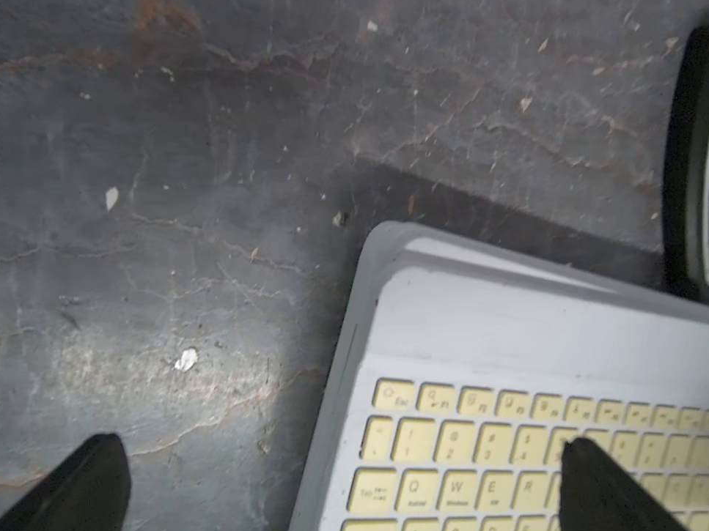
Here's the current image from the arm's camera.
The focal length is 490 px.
Q1. What's the range from the camera to the point at column 306, row 447 (inches)? Answer in a sentence.
A1. I'd estimate 8.2 inches.

Q2. From the camera, how far is the point at column 223, row 526 (inches)? Tell me briefly.
A2. Close to 8.0 inches.

Q3. Please tell me the depth of the point at column 199, row 516 as seen from the camera. Answer in inches. Answer in a sentence.
A3. I'd say 7.8 inches.

Q4. Would you say the point at column 519, row 73 lies more than 6 inches from where the camera is? Reply YES or NO.
A4. YES

Q5. Tell me the distance from the camera to the point at column 424, row 297. Answer in inches. Tell me briefly.
A5. 6.5 inches, roughly.

Q6. I'd like to know the distance between the point at column 306, row 447 and the point at column 467, row 369. Answer in inches. Tell me briefly.
A6. Around 2.9 inches.

Q7. Answer this for the image: the point at column 680, row 450 closer to the camera than the point at column 467, row 369? Reply YES or NO.
A7. NO

